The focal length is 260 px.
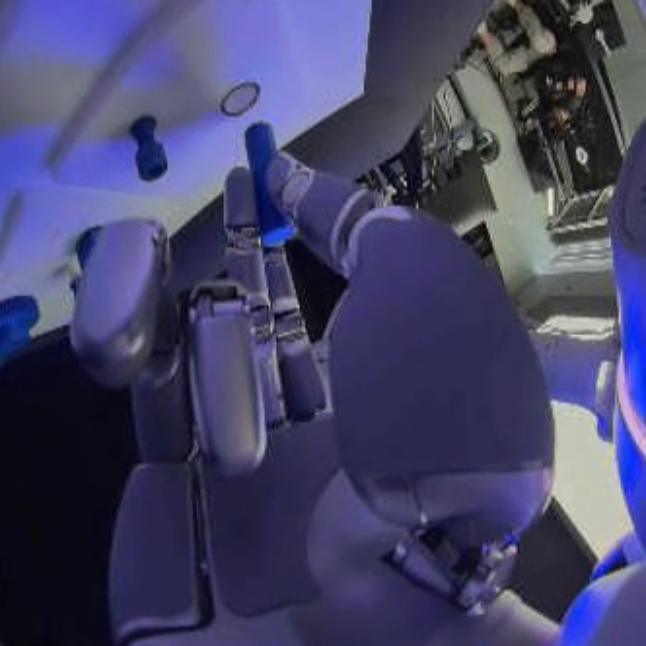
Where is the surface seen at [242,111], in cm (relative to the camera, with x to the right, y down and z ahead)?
(-4.7, -9.2, 12.2)

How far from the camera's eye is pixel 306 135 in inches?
8.36

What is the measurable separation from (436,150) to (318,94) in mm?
1385

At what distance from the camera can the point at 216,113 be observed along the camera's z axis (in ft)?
0.361

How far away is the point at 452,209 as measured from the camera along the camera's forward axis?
130.3 centimetres

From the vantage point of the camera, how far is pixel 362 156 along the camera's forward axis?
0.404m

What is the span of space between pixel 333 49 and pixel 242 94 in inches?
2.29

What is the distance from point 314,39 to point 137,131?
93 millimetres

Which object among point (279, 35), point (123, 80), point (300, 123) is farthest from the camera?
point (300, 123)

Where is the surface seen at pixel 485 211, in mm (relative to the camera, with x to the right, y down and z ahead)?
(924, -480, 1250)

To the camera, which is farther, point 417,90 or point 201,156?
point 417,90

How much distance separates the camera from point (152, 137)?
0.275ft

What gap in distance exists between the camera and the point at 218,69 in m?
0.084

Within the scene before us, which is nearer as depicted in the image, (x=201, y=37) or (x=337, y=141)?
(x=201, y=37)

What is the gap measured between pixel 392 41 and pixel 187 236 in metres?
0.251

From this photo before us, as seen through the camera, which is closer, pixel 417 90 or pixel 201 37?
pixel 201 37

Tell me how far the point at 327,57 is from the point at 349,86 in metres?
0.054

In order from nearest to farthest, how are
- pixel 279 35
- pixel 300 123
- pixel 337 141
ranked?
pixel 279 35 → pixel 300 123 → pixel 337 141

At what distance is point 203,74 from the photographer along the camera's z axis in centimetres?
8.1

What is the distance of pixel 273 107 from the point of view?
0.451 feet

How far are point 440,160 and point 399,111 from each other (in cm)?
124.5

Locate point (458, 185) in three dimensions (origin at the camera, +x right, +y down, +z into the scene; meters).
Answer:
(0.769, -0.601, 1.270)

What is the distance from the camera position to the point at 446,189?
129.5 centimetres
